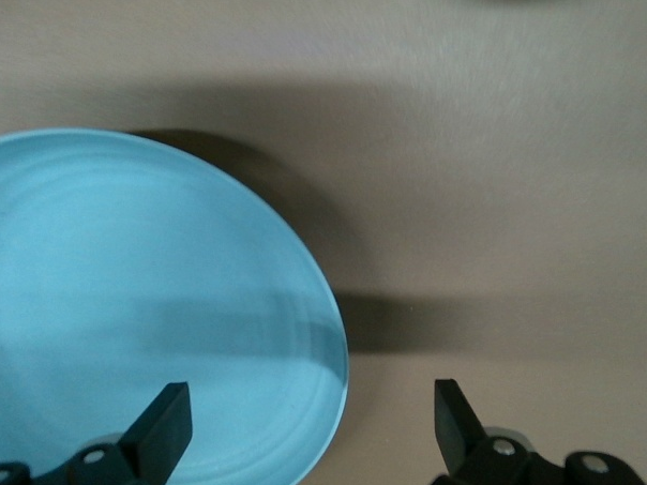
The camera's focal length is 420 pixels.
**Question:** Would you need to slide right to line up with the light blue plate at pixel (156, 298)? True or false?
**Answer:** false

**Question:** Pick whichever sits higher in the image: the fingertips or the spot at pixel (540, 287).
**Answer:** the spot at pixel (540, 287)

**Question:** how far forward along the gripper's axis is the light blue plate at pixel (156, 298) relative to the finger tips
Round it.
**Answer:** 3 cm

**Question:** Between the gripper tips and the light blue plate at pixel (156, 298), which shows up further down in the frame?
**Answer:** the gripper tips

